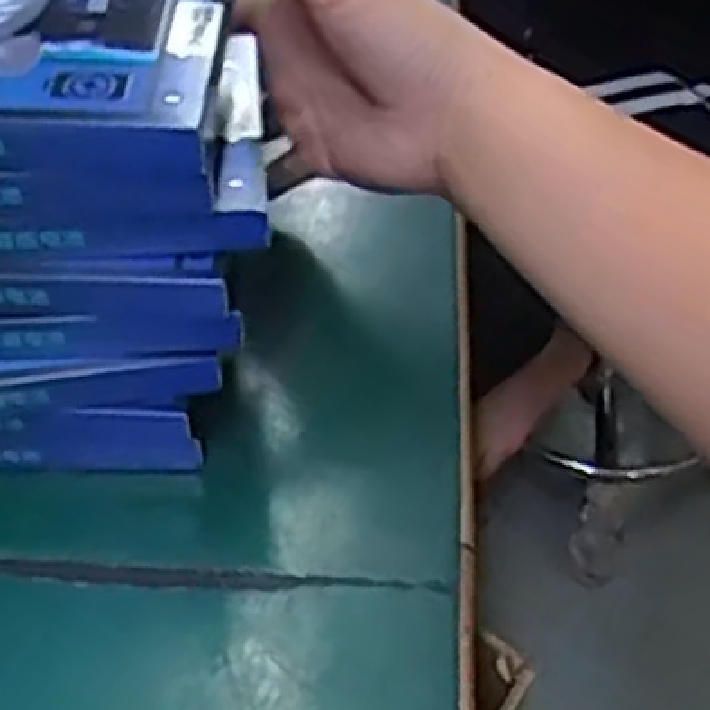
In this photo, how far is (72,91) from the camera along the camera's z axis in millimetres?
332

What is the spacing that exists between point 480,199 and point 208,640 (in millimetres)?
171

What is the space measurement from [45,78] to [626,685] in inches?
40.16

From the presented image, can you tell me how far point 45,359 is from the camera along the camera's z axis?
375 millimetres

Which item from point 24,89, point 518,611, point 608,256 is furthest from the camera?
point 518,611

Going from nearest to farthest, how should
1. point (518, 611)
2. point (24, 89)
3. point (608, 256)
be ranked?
1. point (24, 89)
2. point (608, 256)
3. point (518, 611)

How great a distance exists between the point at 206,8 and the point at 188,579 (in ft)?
0.582

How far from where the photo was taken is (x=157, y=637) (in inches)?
14.31

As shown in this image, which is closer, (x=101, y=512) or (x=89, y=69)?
(x=89, y=69)

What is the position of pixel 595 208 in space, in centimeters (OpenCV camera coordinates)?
(7.5, -4.6, 38.9)

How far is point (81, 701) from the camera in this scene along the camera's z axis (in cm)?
34.6

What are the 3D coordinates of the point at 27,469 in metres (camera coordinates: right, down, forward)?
(-0.114, 0.040, 0.406)

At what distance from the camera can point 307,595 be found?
37.8 cm

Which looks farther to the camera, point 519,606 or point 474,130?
point 519,606

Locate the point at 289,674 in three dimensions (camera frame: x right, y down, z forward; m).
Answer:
(-0.020, 0.098, 0.356)

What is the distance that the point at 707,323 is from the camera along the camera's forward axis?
37.1 centimetres

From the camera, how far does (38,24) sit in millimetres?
352

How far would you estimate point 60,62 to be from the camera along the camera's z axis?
339 millimetres

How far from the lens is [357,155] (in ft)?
1.440

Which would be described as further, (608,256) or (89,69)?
(608,256)

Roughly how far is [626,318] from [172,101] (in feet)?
0.515

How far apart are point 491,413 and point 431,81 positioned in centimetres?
83.4

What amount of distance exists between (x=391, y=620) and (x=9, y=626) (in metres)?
0.121
